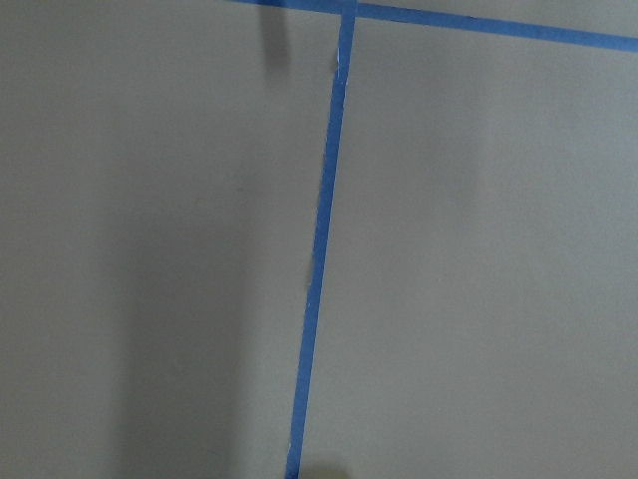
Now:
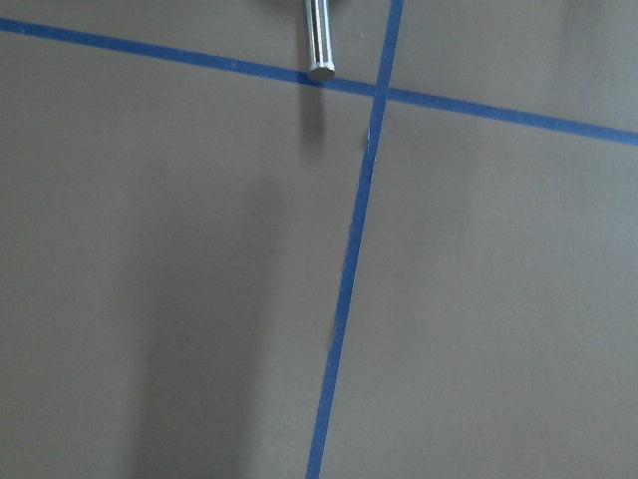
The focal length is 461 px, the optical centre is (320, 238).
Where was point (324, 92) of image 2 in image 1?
[286, 12]
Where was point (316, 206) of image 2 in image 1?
[286, 138]
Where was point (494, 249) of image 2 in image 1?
[480, 174]
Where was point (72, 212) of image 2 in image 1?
[26, 160]
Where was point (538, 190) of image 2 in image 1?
[525, 106]
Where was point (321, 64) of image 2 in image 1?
out of view
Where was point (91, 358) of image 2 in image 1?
[60, 312]
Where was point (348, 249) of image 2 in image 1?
[322, 183]
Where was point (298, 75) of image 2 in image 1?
out of view
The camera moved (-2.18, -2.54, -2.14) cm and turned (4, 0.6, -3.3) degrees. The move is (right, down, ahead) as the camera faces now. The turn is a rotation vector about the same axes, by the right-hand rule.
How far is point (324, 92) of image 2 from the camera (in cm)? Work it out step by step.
In image 1: (286, 12)
Lens distortion: small
With the camera's turn undone = (286, 12) rotated by (-4, -0.6, 3.3) degrees = (294, 49)
Shift in y = 49 - 92 = -43 px
Pixels from centre = 49 - 238 = -189 px
Depth = (focal length * move down - pixels from centre * move ahead) / shift = (461 * (-2.54) - (-189) * (-2.14)) / (-43) = (-1170.94 - 404.46) / (-43) = -1575.4 / (-43) = 36.6 cm
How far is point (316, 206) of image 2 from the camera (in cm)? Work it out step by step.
In image 1: (286, 138)
Lens distortion: small
With the camera's turn undone = (286, 138) rotated by (-4, -0.6, 3.3) degrees = (286, 169)
Shift in y = 169 - 206 = -37 px
Pixels from centre = 169 - 238 = -69 px
Depth = (focal length * move down - pixels from centre * move ahead) / shift = (461 * (-2.54) - (-69) * (-2.14)) / (-37) = (-1170.94 - 147.66) / (-37) = -1318.6 / (-37) = 35.6 cm
